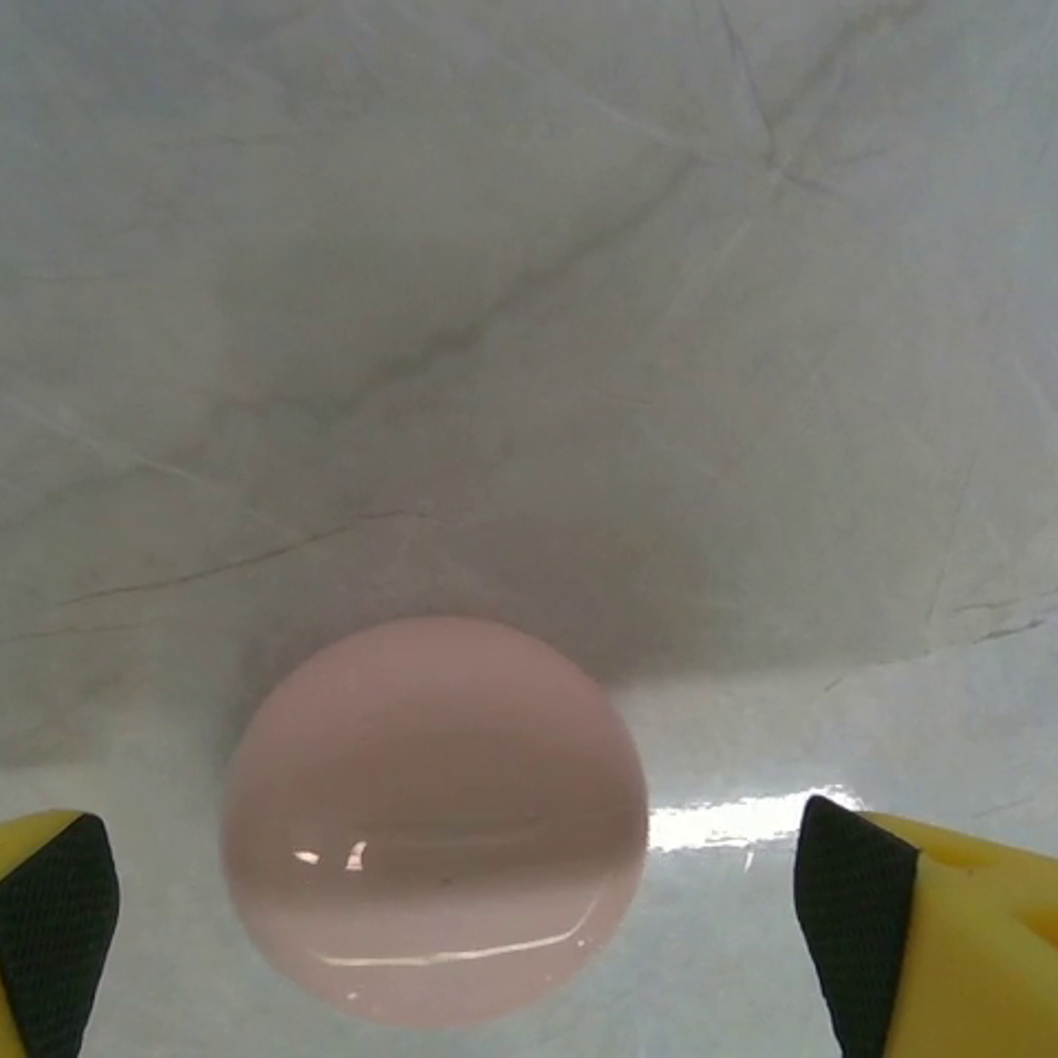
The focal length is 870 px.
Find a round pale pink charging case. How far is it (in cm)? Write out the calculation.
Pixel: (433, 823)
Edge pixels: (223, 822), (646, 822)
Apparent size = 646 - 223 = 423 px
True size ~ 4.8 cm
Distance from the camera = focal length * true size / apparent size = 870 * 4.8 / 423 = 9.9 cm
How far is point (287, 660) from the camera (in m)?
0.107
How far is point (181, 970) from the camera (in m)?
0.115
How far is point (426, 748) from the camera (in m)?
0.092
